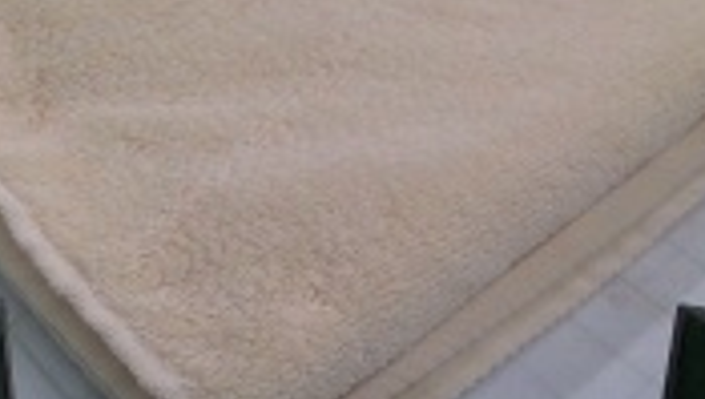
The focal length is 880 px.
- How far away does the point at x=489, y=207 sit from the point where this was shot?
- I'd say 18.1 cm.
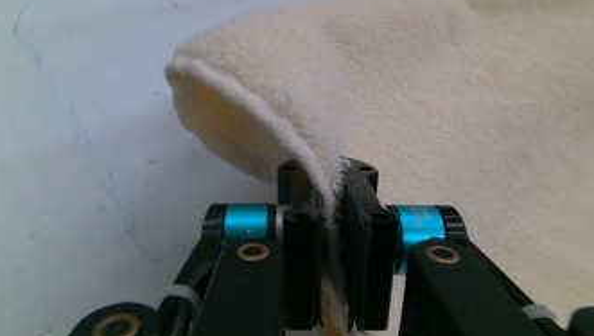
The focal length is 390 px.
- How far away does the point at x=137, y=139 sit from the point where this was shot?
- I'd say 15.6 cm.
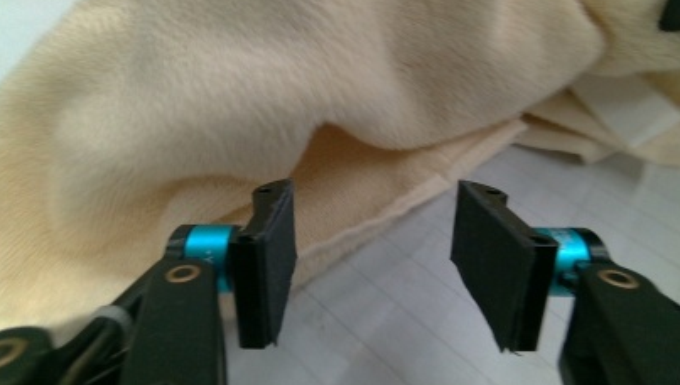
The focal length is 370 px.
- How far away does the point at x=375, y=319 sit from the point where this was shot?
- I'd say 13.7 cm.
